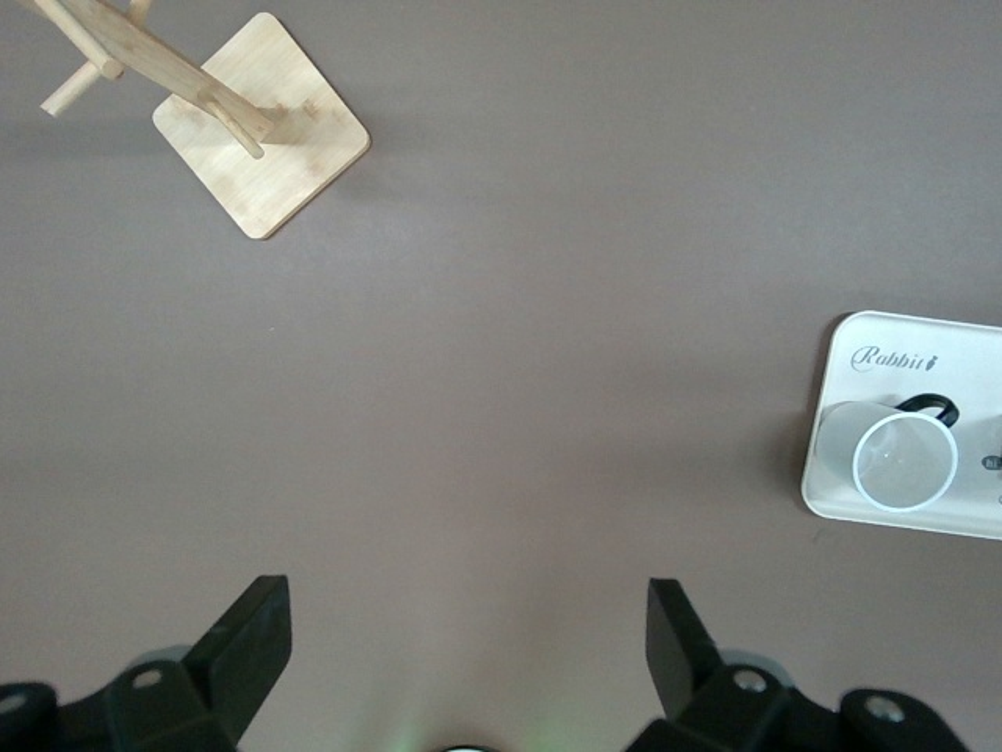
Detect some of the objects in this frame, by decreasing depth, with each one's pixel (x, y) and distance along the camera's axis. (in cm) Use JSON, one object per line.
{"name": "white mug", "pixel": [901, 458], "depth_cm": 63.0}
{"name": "white tray", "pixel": [888, 357], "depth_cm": 62.5}
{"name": "wooden mug rack", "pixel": [259, 124], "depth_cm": 57.5}

